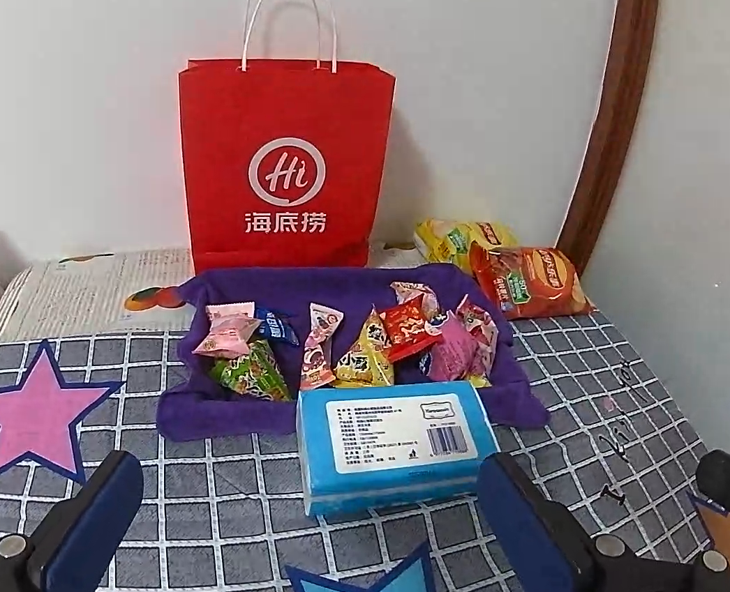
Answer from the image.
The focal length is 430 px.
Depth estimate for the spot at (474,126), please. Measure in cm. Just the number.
61.8
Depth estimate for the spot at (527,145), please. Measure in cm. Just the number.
66.5
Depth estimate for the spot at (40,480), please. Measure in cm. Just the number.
26.2
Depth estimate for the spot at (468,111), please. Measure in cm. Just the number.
59.8
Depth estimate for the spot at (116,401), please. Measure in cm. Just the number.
35.0
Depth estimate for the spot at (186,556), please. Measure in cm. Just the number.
25.2
